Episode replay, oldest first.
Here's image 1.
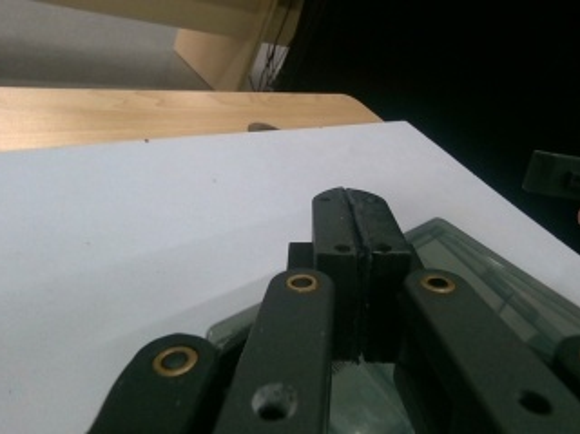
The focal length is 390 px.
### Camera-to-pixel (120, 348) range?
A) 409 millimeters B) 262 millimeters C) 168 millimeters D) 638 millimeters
C

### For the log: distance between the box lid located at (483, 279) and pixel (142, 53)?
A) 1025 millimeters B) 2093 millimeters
B

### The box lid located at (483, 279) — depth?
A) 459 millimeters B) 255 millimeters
B

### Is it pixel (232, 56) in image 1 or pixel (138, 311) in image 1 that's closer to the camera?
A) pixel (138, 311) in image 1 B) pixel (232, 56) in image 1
A

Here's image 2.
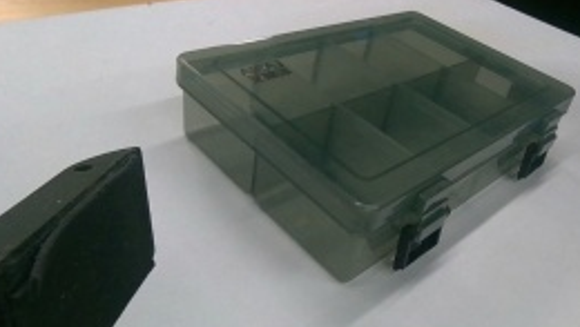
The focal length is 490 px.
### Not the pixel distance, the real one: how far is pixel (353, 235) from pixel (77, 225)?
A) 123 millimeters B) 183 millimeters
A

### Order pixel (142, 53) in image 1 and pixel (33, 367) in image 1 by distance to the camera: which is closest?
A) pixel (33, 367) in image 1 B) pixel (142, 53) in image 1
A

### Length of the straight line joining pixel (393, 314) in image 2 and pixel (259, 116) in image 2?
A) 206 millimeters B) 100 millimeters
B

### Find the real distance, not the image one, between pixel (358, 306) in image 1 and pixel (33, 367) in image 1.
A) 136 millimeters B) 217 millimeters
A

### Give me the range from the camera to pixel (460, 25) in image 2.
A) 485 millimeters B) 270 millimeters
A

